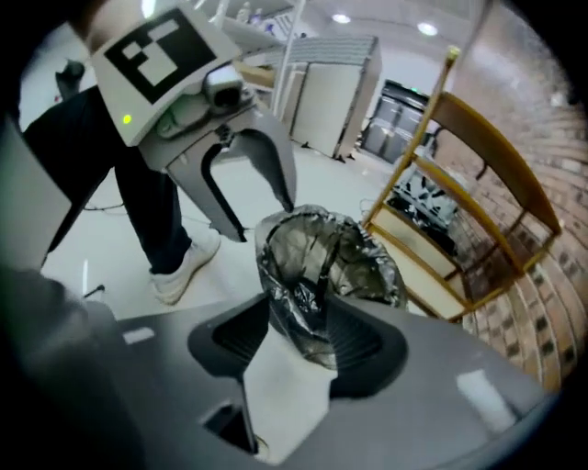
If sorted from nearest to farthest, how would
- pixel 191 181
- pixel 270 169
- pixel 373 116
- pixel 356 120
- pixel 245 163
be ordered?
1. pixel 191 181
2. pixel 270 169
3. pixel 245 163
4. pixel 356 120
5. pixel 373 116

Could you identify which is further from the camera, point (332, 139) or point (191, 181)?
point (332, 139)

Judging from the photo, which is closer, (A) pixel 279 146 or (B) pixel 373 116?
(A) pixel 279 146

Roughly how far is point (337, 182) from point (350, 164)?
0.996 meters

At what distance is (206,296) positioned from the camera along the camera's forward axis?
33.8 cm

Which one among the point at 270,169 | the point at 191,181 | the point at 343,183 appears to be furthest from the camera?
the point at 343,183

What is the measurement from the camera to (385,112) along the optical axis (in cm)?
333.3

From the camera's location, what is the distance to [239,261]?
44.1 centimetres

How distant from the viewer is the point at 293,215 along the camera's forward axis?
254 millimetres

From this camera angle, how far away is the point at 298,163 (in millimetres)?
1332

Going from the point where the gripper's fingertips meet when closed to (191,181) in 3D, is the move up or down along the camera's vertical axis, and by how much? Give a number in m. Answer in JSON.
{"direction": "up", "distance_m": 0.090}

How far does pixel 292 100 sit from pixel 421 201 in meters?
2.309

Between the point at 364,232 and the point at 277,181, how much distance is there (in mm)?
218

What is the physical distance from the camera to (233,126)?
9.3 cm

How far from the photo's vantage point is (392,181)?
1.275 feet

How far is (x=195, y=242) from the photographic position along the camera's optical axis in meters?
0.398

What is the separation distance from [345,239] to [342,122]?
1.964 metres

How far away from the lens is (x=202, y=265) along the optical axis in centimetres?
39.4

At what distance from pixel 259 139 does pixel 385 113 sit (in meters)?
5.867

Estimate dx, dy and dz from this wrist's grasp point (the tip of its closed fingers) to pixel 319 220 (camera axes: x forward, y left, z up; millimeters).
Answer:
(165, -53, 72)

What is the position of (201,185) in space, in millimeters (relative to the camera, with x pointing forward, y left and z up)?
(94, 74, 35)

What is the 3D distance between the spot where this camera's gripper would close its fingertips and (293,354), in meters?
0.340

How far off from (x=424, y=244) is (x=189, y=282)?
1.056 meters

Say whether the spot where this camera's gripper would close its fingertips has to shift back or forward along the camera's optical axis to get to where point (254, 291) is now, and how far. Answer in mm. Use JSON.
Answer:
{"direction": "forward", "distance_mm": 280}

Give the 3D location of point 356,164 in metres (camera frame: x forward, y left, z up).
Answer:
(2.057, -1.004, 1.077)

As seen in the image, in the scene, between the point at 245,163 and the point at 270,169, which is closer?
the point at 270,169

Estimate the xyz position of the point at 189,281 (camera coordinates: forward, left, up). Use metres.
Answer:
(0.348, 0.322, -0.156)
